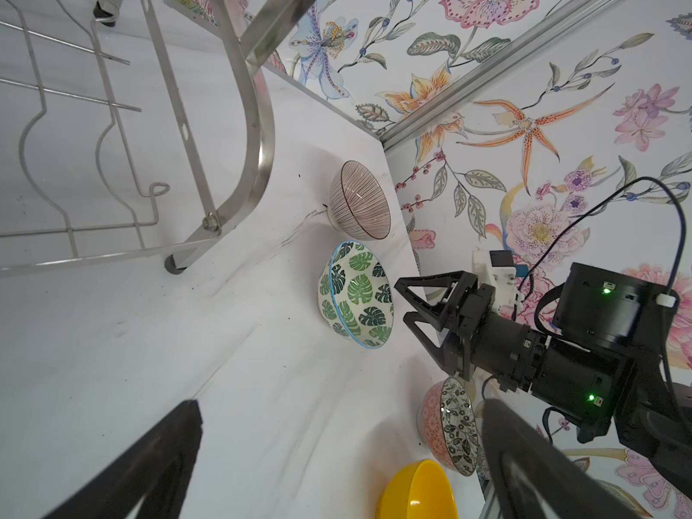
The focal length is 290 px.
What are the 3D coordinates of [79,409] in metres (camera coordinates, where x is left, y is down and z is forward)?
(0.164, 0.086, 0.179)

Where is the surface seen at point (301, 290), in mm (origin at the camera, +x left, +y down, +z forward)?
(54, 35, 350)

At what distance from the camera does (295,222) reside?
0.378m

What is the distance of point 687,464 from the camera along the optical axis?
0.662 feet

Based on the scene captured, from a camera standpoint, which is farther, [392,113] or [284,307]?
[392,113]

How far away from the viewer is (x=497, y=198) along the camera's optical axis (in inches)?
23.78

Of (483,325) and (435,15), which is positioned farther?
(435,15)

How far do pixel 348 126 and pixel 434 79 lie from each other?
0.215 m

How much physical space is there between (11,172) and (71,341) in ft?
0.361

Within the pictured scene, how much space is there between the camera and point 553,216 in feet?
1.793

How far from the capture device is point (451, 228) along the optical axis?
2.162 ft

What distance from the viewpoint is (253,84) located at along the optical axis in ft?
0.527

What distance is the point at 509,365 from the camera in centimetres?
28.4

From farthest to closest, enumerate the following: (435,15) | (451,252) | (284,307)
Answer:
(451,252) → (435,15) → (284,307)

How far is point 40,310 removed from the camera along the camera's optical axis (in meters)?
0.178

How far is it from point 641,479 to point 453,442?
304mm

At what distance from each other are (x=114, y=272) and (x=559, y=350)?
0.379 metres
